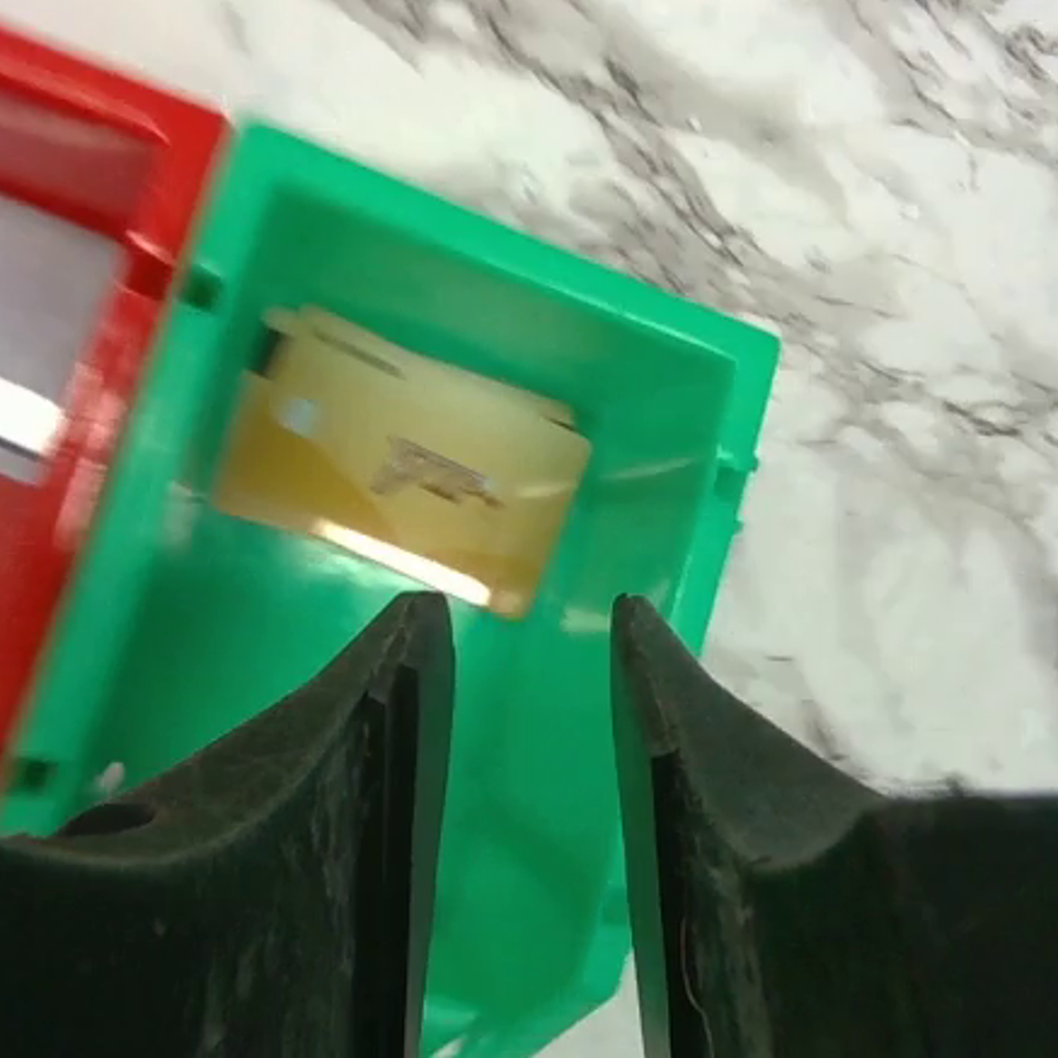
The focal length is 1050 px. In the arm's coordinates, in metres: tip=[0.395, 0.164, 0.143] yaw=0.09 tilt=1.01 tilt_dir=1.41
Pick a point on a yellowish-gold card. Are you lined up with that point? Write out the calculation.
Yellowish-gold card: at (398, 458)
Where the gripper would land if lowered vertically: (361, 601)
Offset right in the image ≈ 0.008 m
Offset up in the image ≈ 0.038 m
Image right, in the arm's axes = (cos(yaw), sin(yaw)) = (cos(0.09), sin(0.09)) = (0.996, 0.090)
Image up, in the arm's axes = (-sin(yaw), cos(yaw)) = (-0.090, 0.996)
Move = offset right × image right + offset up × image up = 0.008 × (0.996, 0.090) + 0.038 × (-0.090, 0.996) = (0.005, 0.039) m
Target = tip + move = (0.395, 0.164) + (0.005, 0.039) = (0.400, 0.203) m
Length of the move = √(0.005² + 0.039²) = 0.039 m
Lined up (within 0.02 m)? 0.039 ≥ 0.02, so no
